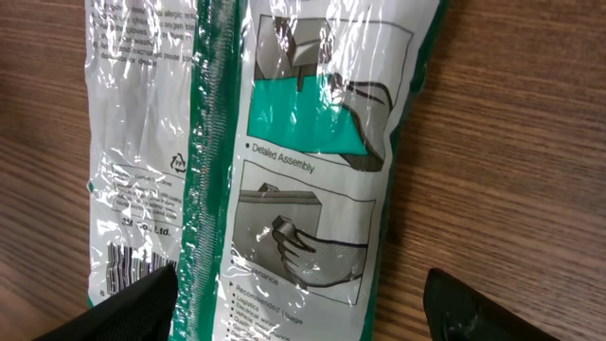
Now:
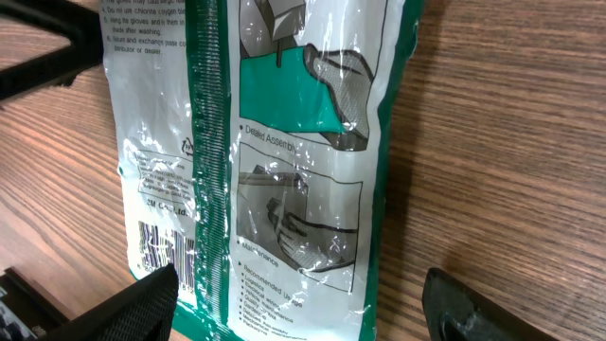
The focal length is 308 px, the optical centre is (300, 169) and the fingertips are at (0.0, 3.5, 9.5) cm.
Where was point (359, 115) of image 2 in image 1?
[379, 140]
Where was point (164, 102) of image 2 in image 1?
[155, 117]
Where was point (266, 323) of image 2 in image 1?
out of view
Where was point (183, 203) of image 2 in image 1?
[166, 222]
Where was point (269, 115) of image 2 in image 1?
[283, 135]
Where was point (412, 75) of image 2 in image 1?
[422, 106]
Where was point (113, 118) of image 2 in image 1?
[87, 132]
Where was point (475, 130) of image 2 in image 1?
[478, 156]
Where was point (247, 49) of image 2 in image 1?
[263, 71]
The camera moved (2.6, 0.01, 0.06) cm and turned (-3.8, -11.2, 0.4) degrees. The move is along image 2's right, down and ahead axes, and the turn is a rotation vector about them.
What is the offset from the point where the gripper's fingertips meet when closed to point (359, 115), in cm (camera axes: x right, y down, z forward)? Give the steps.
Same point in image 1: (379, 140)
Lens distortion: small
With the camera's turn undone = (379, 140) rotated by (3.8, 11.2, -0.4) degrees = (448, 115)
Disparity in x = 448 - 359 = 89 px
Pixels from centre = 448 - 300 = 148 px
Depth = (focal length * move right - pixels from centre * move ahead) / disparity = (308 * 2.6 - 148 * 0.06) / 89 = (800.8 - 8.88) / 89 = 791.92 / 89 = 8.9 cm
Right of the camera = (x - centre x) * depth / focal length = (359 - 300) * 8.9 / 308 = 1.7 cm
Down from the camera = (y - centre y) * depth / focal length = (115 - 169) * 8.9 / 308 = -1.6 cm
Offset = (right, down, depth) - fingertips = (1.7, -1.6, 8.9) - (0.0, 3.5, 9.5) = (1.7, -5.1, -0.6) cm
Would closing now pinch that exact spot? no
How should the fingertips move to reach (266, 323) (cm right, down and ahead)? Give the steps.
Same point in image 1: out of view, so can't triangulate
Depth by eye ~ 12.3 cm
Right of the camera = (x - centre x) * depth / focal length = (266 - 300) * 12.3 / 308 = -1.4 cm
Down from the camera = (y - centre y) * depth / focal length = (323 - 169) * 12.3 / 308 = 6.2 cm
Offset = (right, down, depth) - fingertips = (-1.4, 6.2, 12.3) - (0.0, 3.5, 9.5) = (-1.4, 2.7, 2.8) cm
Would closing now pinch that exact spot? no
